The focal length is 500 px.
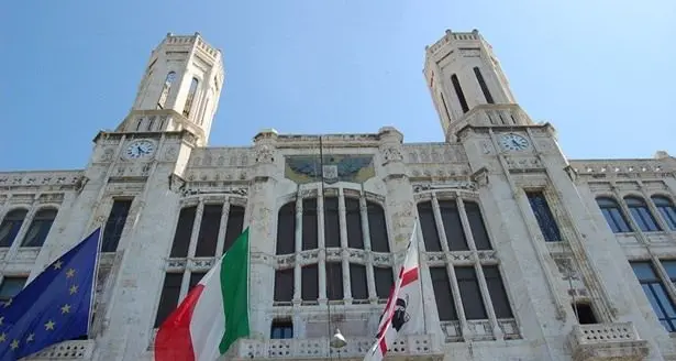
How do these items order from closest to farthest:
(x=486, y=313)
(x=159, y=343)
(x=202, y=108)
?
(x=159, y=343), (x=486, y=313), (x=202, y=108)

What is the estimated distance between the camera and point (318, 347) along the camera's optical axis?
19.3 meters

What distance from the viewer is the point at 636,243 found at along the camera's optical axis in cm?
2528

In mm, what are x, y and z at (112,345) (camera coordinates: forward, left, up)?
(20125, 9015, -6574)

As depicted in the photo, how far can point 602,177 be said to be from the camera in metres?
28.5

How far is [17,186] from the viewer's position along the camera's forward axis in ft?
90.1

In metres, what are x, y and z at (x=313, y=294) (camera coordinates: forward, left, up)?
(22.84, 1.10, -5.17)

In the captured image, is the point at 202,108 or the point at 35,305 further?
the point at 202,108

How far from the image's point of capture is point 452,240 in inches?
1003

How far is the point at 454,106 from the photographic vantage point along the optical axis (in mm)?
36000

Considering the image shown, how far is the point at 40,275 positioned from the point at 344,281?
12652 millimetres

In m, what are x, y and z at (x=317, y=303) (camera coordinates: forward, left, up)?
(22.17, 0.92, -5.40)

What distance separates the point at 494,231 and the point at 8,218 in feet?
82.5

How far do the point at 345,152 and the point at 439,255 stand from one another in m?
8.49

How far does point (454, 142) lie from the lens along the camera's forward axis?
3089 cm

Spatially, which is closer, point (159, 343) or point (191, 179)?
point (159, 343)

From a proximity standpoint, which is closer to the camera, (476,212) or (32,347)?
(32,347)

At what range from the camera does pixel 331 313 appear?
71.1ft

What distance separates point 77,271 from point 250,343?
8032 mm

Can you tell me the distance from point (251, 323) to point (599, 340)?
13.9m

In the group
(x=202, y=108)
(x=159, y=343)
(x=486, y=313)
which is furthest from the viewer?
(x=202, y=108)

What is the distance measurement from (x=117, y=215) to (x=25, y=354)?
28.3 ft

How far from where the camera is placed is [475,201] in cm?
2725
